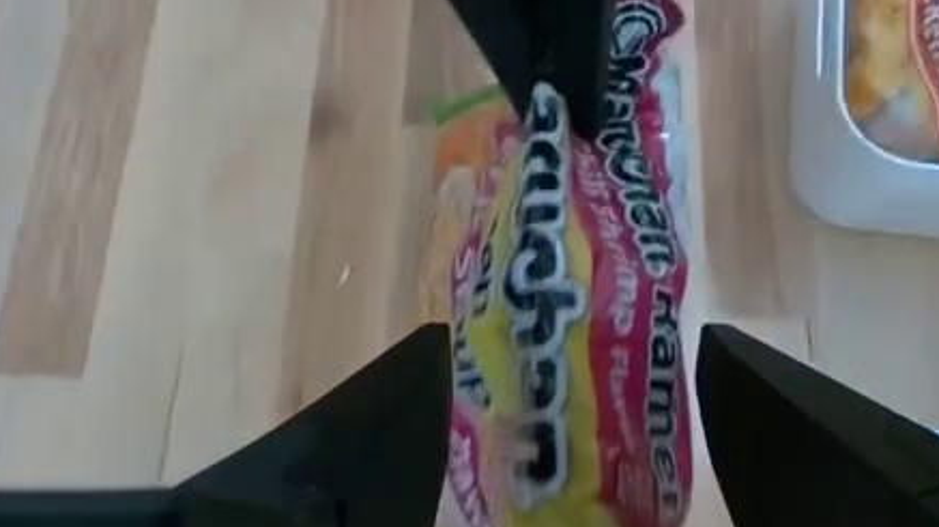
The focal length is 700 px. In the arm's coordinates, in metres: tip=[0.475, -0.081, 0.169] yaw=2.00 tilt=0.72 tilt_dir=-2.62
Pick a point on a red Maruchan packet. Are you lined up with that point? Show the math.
Red Maruchan packet: at (555, 263)
Spot straight below the gripper: (580, 356)
Gap right in the image ~ -0.003 m
Gap up in the image ~ 0.013 m
Image right, in the arm's axes = (cos(yaw), sin(yaw)) = (cos(2.00), sin(2.00)) = (-0.416, 0.909)
Image up, in the arm's axes = (-sin(yaw), cos(yaw)) = (-0.909, -0.416)
Move = gap right * image right + gap up * image up = -0.003 * (-0.416, 0.909) + 0.013 * (-0.909, -0.416) = (-0.011, -0.008) m
New position = tip + move = (0.475, -0.081) + (-0.011, -0.008) = (0.464, -0.089) m
Length of the move = sqrt((-0.011)**2 + (-0.008)**2) = 0.014 m
Lined up (within 0.02 m)? 0.014 < 0.02, so yes
